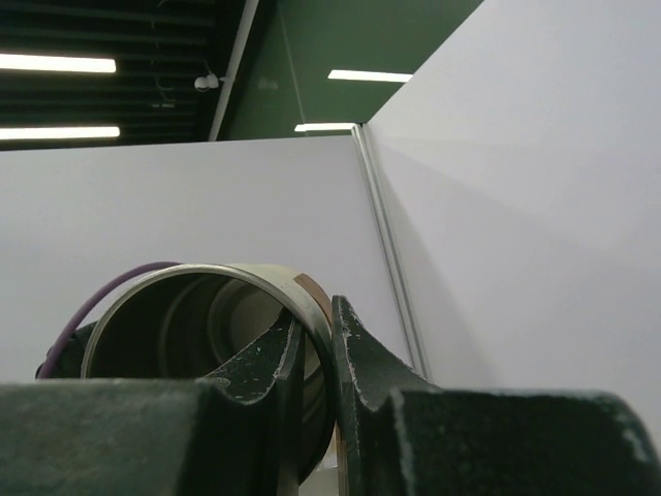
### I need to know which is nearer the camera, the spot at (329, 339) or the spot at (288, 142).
the spot at (329, 339)

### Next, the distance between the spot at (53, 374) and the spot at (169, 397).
about 33.2 cm

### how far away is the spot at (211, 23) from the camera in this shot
about 211.8 cm

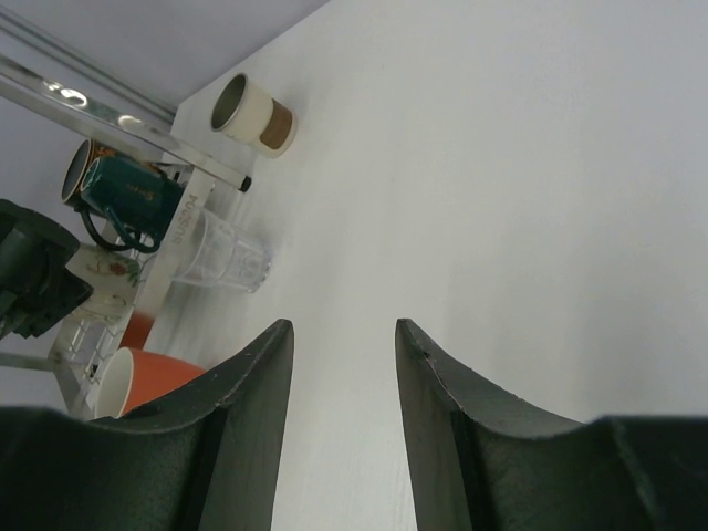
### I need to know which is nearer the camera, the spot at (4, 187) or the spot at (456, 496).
the spot at (456, 496)

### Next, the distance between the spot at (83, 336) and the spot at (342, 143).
about 58.2 cm

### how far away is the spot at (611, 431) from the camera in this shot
about 3.4 cm

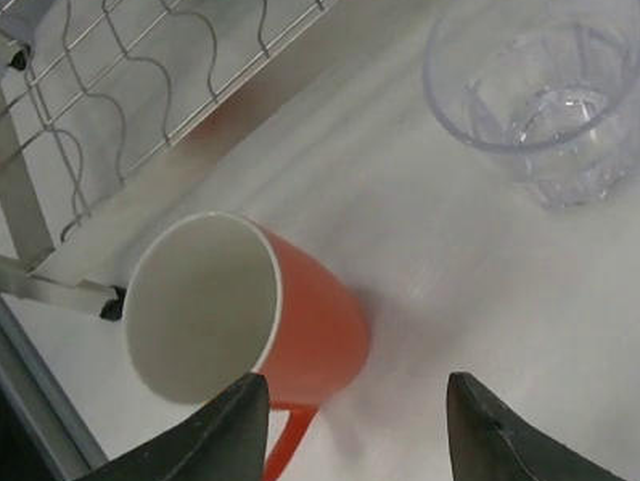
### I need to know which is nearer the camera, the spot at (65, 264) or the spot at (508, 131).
the spot at (508, 131)

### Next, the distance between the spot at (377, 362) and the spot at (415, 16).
about 19.9 cm

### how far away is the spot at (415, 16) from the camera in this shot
about 37.1 cm

